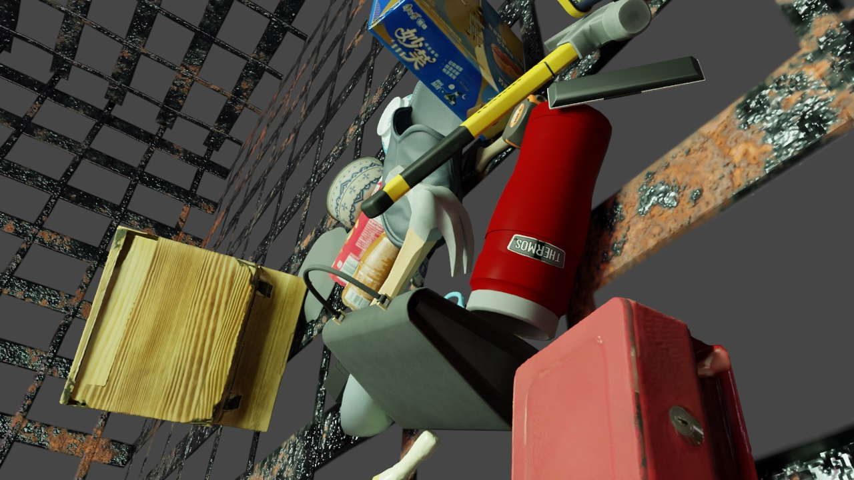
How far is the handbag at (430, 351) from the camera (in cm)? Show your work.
Edges: (325, 324), (512, 427)
Physical span across the line of sight ~ 19.0 cm
Apparent span = sqrt((512 - 325)**2 + (427 - 324)**2) = 213 px
Focal length ~ 610 px
Distance = focal length * physical span / apparent span = 610 * 19.0 / 213 = 54.4 cm
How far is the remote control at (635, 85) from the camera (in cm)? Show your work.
Edges: (547, 97), (700, 67)
Physical span across the line of sight ~ 13.0 cm
Apparent span = sqrt((700 - 547)**2 + (97 - 67)**2) = 156 px
Distance = focal length * physical span / apparent span = 610 * 13.0 / 156 = 50.8 cm
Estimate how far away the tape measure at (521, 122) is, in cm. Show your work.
Edges: (535, 95), (509, 145)
Physical span across the line of sight ~ 6.2 cm
Apparent span = sqrt((535 - 509)**2 + (145 - 95)**2) = 56 px
Distance = focal length * physical span / apparent span = 610 * 6.2 / 56 = 67.5 cm
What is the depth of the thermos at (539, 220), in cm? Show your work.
Edges: (583, 105), (508, 331)
Physical span across the line of sight ~ 21.2 cm
Apparent span = sqrt((583 - 508)**2 + (331 - 105)**2) = 238 px
Distance = focal length * physical span / apparent span = 610 * 21.2 / 238 = 54.3 cm
